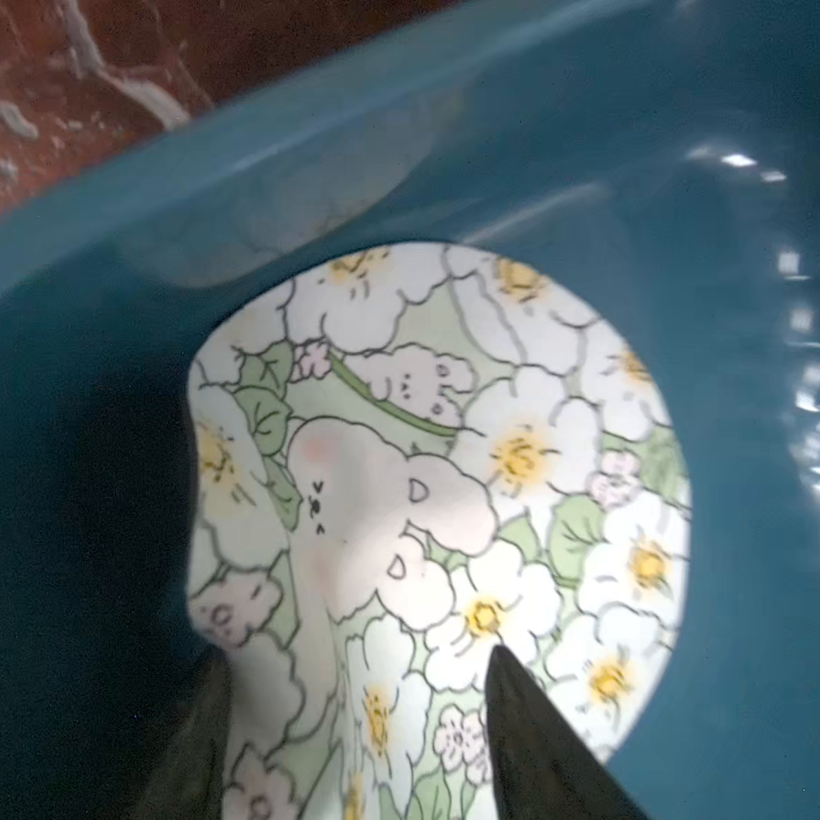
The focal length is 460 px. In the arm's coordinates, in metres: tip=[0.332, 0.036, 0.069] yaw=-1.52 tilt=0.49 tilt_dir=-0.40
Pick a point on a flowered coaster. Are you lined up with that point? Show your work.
Flowered coaster: pixel (490, 442)
Where the gripper would land: (331, 606)
Offset right in the image ≈ 0.047 m
Offset up in the image ≈ 0.040 m
Image right, in the arm's axes = (cos(yaw), sin(yaw)) = (cos(-1.52), sin(-1.52)) = (0.051, -0.999)
Image up, in the arm's axes = (-sin(yaw), cos(yaw)) = (0.999, 0.051)
Move = offset right · image right + offset up · image up = 0.047 · (0.051, -0.999) + 0.040 · (0.999, 0.051) = (0.042, -0.045) m
New position = tip + move = (0.332, 0.036) + (0.042, -0.045) = (0.374, -0.009) m
Distance to move = √(0.042² + (-0.045)²) = 0.062 m
Lined up (within 0.02 m)? 0.062 ≥ 0.02, so no
